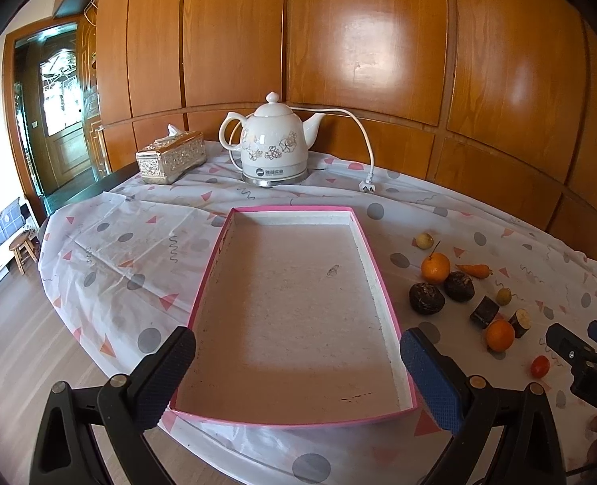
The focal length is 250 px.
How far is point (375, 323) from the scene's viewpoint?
0.236 metres

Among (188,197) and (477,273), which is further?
(188,197)

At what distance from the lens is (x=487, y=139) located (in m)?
0.392

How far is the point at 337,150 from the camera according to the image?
1.882ft

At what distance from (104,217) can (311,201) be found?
18.06 inches

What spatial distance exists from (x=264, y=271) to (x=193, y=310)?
10.7 centimetres

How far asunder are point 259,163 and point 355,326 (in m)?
0.375

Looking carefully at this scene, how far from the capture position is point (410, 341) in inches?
3.68

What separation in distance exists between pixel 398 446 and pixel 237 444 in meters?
0.133

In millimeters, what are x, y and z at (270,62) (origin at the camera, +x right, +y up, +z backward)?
(-71, 465, -504)

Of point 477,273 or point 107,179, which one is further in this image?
point 107,179

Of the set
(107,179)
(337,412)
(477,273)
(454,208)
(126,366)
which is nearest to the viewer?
(337,412)

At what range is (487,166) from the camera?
42.5 cm

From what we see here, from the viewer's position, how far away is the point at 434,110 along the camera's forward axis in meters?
0.422

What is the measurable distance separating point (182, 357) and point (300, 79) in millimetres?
617

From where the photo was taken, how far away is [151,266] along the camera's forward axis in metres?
0.302

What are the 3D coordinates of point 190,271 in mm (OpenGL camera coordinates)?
(-140, -37, -297)

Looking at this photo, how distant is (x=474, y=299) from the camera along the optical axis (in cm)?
26.7

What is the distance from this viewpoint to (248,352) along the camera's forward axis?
0.682 ft

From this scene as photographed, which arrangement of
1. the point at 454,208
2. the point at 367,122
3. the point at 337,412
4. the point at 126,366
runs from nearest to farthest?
the point at 337,412, the point at 126,366, the point at 454,208, the point at 367,122

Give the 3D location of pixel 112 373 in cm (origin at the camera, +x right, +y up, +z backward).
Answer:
(-21.8, -14.9, -19.4)

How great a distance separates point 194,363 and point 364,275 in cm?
21.5

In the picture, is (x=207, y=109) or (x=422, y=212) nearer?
(x=422, y=212)
